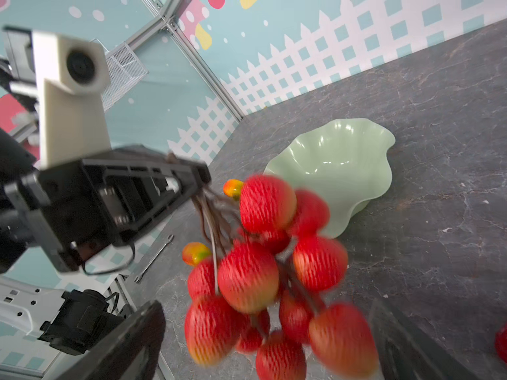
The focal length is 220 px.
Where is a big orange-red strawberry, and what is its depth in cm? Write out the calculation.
Pixel: (320, 256)
Edges: (294, 267), (347, 258)
Size in the image = sqrt((347 - 294)^2 + (267 - 258)^2) = 54 px
True size ≈ 3.5 cm
Distance = focal length * true size / size in the image = 220 * 3.5 / 54 = 14.3 cm
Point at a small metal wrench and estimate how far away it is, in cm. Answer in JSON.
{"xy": [170, 238], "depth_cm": 64.4}
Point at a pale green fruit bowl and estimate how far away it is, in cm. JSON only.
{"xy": [333, 161], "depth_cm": 40.0}
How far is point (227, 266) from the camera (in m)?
0.135
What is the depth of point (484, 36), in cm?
38.0
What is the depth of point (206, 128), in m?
0.918
